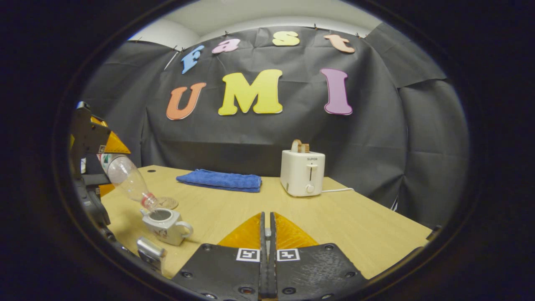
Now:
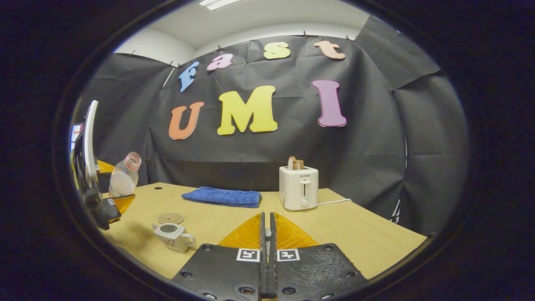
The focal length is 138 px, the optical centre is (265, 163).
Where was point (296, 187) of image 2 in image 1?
[302, 170]
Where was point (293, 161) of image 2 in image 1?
[298, 145]
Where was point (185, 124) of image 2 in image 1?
[184, 104]
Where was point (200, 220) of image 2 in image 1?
[197, 203]
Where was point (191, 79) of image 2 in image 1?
[194, 61]
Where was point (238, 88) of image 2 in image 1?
[243, 70]
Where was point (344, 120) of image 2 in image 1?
[350, 109]
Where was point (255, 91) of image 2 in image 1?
[261, 73]
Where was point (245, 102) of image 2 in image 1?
[250, 83]
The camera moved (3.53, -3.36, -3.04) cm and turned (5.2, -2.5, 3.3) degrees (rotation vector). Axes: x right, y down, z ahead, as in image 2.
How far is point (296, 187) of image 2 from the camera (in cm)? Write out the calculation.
Match in image 1: (302, 170)
Lens distortion: small
Corrected for the turn = (302, 170) rotated by (-5.2, 2.5, -3.3) degrees = (310, 180)
Shift in x = 310 − 296 = 14 px
Pixels from centre = 310 − 265 = 45 px
Depth = (focal length × move right − pixels from centre × move ahead) / shift = (138 × 3.53 − 45 × (-3.04)) / 14 = (487.14 − (-136.8)) / 14 = 623.94 / 14 = 44.6 cm
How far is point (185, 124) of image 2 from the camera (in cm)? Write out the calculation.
Match in image 1: (184, 104)
Lens distortion: too large to triangulate
Estimated depth ≈ 83.7 cm
